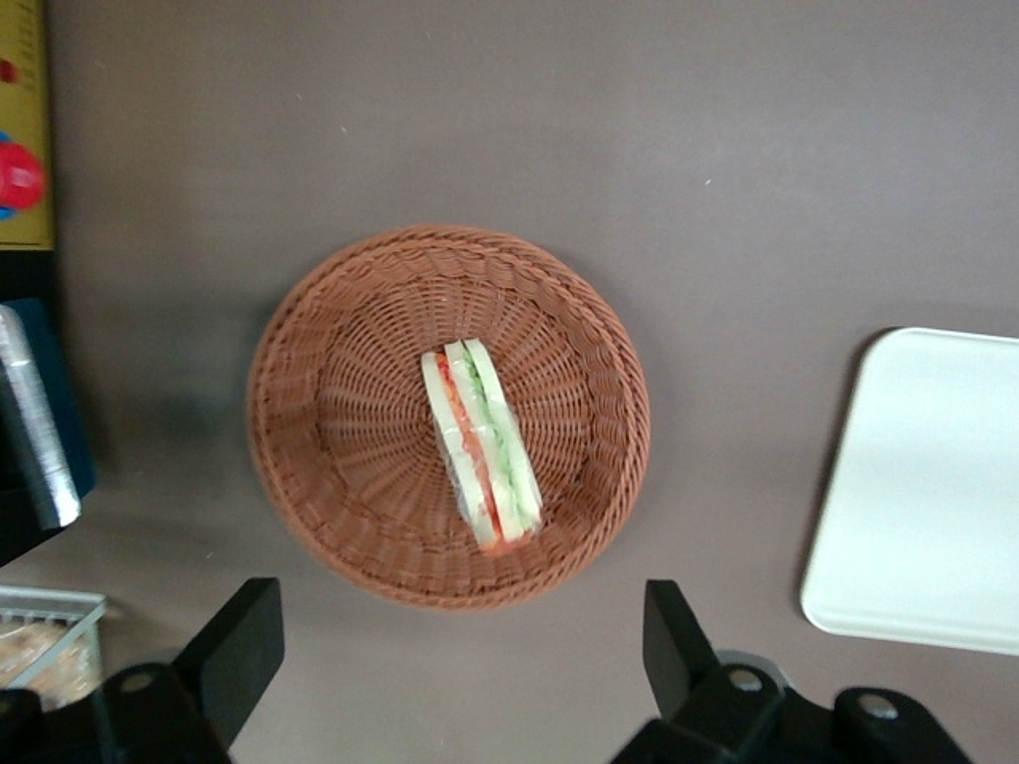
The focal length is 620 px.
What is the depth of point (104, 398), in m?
0.507
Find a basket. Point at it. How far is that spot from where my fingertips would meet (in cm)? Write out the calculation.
Where the fingertips would meet: at (467, 588), depth ≈ 16.3 cm
Basket: at (320, 341), depth ≈ 46.9 cm
Forward = object depth - fingertip depth = 46.9 - 16.3 = 30.6 cm
Right of the fingertips ≈ -13.5 cm
Down from the fingertips ≈ -9.0 cm
Total distance = √(forward² + right² + down²) = √(30.6² + (-13.5)² + (-9.0)²) = 34.6 cm
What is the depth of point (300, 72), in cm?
43.7
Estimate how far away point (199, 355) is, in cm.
49.5
